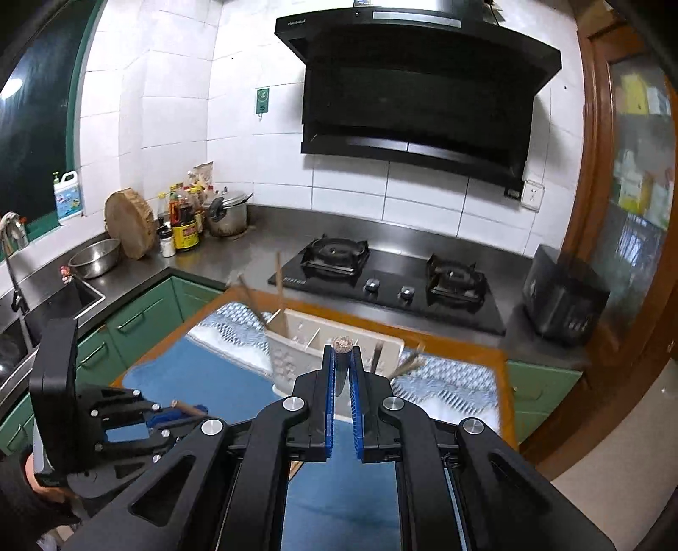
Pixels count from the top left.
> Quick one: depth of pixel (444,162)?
~82.7 cm.
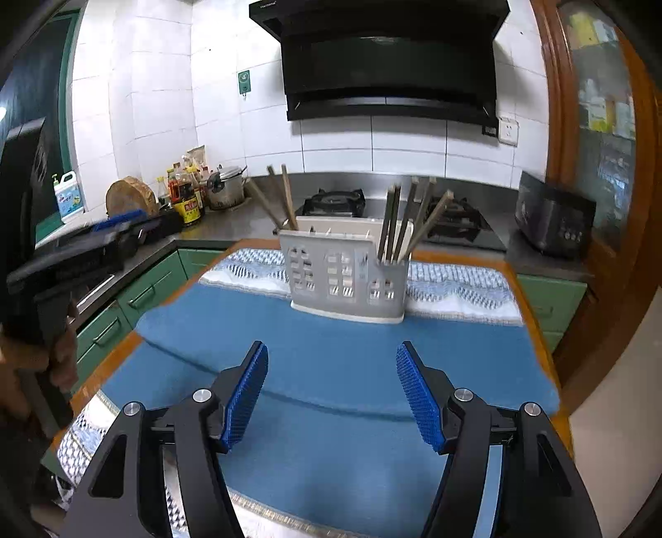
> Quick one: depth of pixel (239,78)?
~91.8 cm.
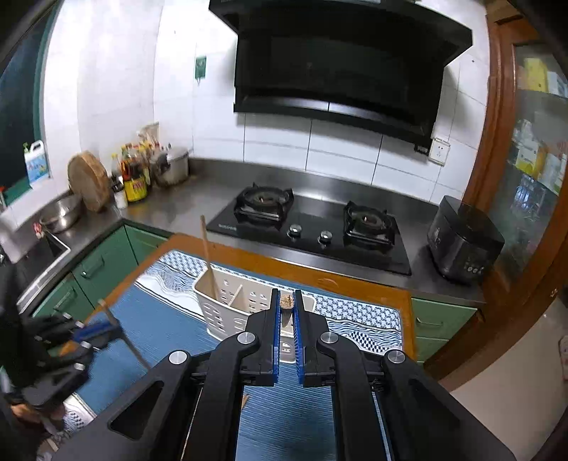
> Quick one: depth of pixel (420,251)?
~75.6 cm.
